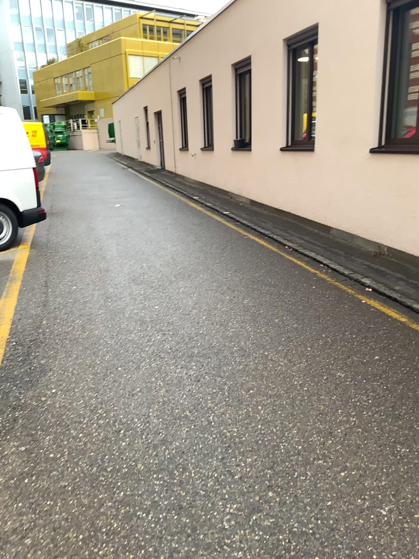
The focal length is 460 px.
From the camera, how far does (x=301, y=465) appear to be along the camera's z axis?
7.25 ft

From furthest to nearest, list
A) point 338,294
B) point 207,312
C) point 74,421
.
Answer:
point 338,294
point 207,312
point 74,421

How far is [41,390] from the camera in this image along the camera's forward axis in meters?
2.84

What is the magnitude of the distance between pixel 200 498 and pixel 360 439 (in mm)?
913

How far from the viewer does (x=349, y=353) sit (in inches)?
132

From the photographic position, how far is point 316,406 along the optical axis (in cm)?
270

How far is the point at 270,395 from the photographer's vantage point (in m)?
2.82

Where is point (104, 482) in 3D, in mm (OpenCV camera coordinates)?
(-470, 946, 2098)

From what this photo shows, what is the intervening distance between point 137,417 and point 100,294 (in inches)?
82.6

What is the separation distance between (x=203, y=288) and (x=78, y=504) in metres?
2.90

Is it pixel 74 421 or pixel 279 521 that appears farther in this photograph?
pixel 74 421

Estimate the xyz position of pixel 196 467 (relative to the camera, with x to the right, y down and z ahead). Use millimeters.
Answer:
(-58, 920, 2201)

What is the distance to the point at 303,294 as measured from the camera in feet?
14.9

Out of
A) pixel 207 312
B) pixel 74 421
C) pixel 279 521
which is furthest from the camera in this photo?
pixel 207 312

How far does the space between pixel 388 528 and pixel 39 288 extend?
3781 mm

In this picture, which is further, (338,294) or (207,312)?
(338,294)

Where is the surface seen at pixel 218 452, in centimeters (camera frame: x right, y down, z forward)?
(5, 89, 231)

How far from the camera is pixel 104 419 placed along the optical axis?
8.43ft

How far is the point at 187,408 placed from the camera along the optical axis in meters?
2.69

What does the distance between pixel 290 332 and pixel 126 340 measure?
1.30m

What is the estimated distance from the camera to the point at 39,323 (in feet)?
12.6

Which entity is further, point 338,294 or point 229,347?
point 338,294

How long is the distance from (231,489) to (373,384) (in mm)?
1311
